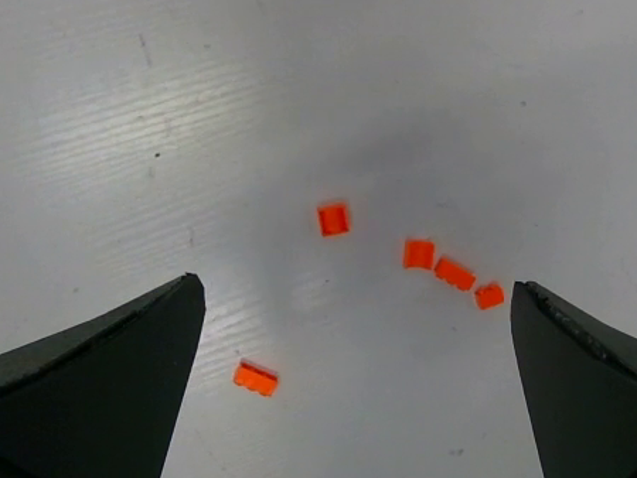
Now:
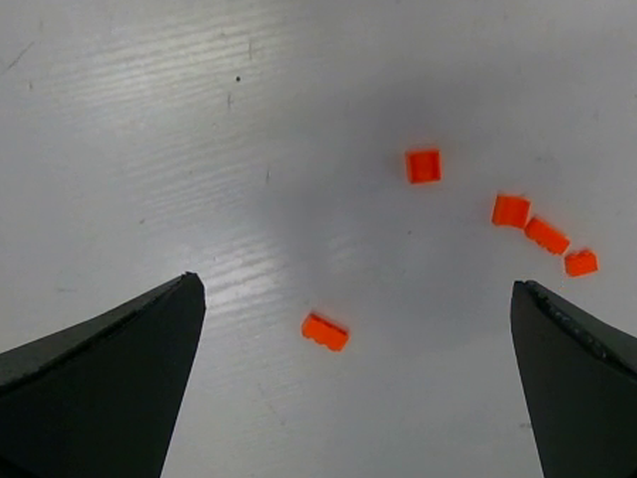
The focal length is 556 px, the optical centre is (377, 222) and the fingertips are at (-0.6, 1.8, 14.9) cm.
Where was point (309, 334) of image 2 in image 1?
[240, 381]
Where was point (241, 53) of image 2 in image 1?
[159, 131]
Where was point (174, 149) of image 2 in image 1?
[103, 221]
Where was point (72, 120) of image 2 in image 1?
[6, 203]
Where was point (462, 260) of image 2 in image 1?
[379, 303]
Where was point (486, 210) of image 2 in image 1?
[396, 255]
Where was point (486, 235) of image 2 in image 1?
[398, 278]
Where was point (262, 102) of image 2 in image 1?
[181, 174]
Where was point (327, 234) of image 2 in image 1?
[251, 288]
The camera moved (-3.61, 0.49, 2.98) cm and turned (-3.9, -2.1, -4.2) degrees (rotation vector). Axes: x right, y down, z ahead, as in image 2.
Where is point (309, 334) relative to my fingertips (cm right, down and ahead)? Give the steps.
Same point in image 1: (240, 381)
Lens distortion: small
With the camera's turn undone = (240, 381) rotated by (3.9, 2.1, 4.2) degrees = (254, 330)
Shift in x = 254 - 309 = -55 px
Pixels from centre = 254 - 377 = -123 px
Depth = (focal length × move right - pixels from centre × move ahead) / shift = (556 × (-3.61) - (-123) × 2.98) / (-55) = (-2007.16 - (-366.54)) / (-55) = -1640.62 / (-55) = 29.8 cm
Right of the camera = (x - centre x) × depth / focal length = (309 - 377) × 29.8 / 556 = -3.6 cm
Down from the camera = (y - centre y) × depth / focal length = (334 - 222) × 29.8 / 556 = 6.0 cm
From the fingertips = (right, down, depth) - fingertips = (-3.6, 6.0, 29.8) - (-0.6, 1.8, 14.9) = (-3.0, 4.2, 14.9) cm
Between the fingers? no
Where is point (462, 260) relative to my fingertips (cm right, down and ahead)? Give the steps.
Same point in image 1: (379, 303)
Lens distortion: small
With the camera's turn undone = (379, 303) rotated by (3.9, 2.1, 4.2) degrees = (395, 265)
Shift in x = 395 - 462 = -67 px
Pixels from centre = 395 - 377 = 18 px
Depth = (focal length × move right - pixels from centre × move ahead) / shift = (556 × (-3.61) - 18 × 2.98) / (-67) = (-2007.16 - 53.64) / (-67) = -2060.8 / (-67) = 30.8 cm
Right of the camera = (x - centre x) × depth / focal length = (462 - 377) × 30.8 / 556 = 4.7 cm
Down from the camera = (y - centre y) × depth / focal length = (260 - 222) × 30.8 / 556 = 2.1 cm
From the fingertips = (right, down, depth) - fingertips = (4.7, 2.1, 30.8) - (-0.6, 1.8, 14.9) = (5.3, 0.3, 15.9) cm
Between the fingers? no
